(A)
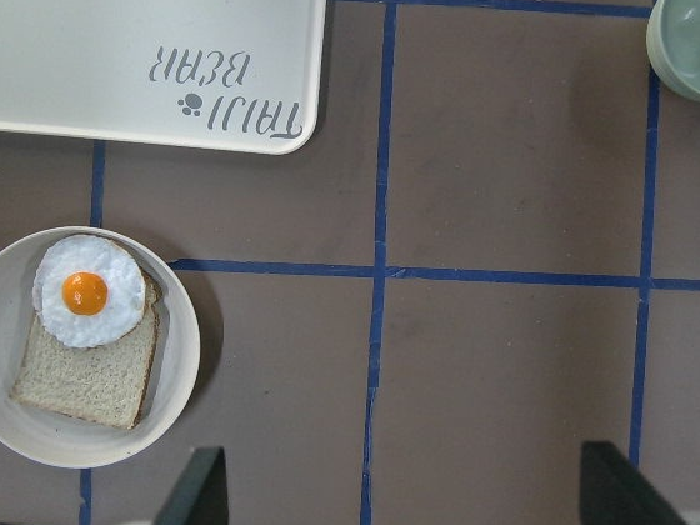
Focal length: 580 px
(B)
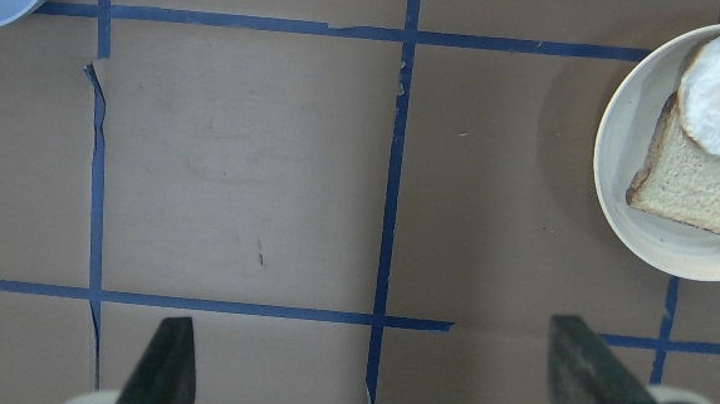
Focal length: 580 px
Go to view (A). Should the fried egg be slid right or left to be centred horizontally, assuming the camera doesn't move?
Right.
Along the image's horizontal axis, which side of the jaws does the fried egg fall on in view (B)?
Right.
